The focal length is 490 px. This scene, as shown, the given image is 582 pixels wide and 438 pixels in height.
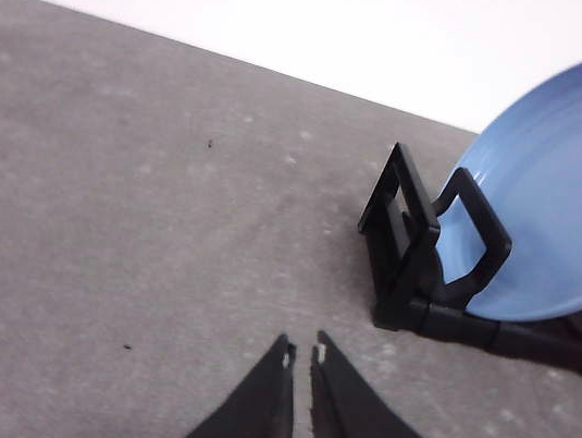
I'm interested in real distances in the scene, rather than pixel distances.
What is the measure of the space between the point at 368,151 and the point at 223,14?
28.8 centimetres

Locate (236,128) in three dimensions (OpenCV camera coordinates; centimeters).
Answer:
(-5.6, -9.3, 51.0)

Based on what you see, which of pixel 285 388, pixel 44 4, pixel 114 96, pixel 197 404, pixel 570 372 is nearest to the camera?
pixel 285 388

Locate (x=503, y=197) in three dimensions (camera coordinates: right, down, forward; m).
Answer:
(0.169, -0.017, 0.392)

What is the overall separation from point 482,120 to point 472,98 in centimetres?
3.9

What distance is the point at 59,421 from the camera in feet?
0.684

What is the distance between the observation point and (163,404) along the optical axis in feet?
0.748

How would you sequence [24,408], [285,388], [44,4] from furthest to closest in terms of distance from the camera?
[44,4] → [24,408] → [285,388]

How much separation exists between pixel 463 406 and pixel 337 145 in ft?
1.100

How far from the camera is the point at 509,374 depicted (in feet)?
1.040

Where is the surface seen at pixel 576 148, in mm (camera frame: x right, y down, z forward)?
(209, -52, 361)

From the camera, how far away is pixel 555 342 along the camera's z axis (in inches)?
12.84

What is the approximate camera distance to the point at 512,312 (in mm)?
292

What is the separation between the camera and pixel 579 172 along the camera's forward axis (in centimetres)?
34.5

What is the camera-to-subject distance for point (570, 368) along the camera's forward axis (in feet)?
1.103

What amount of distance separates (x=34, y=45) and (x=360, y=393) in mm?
561

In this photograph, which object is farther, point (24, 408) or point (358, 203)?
point (358, 203)

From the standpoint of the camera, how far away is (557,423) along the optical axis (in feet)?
0.955

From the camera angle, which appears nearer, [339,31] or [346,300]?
[346,300]

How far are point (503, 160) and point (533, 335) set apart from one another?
15.2 cm

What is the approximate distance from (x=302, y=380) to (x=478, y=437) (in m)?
0.101

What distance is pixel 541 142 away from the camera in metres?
0.390
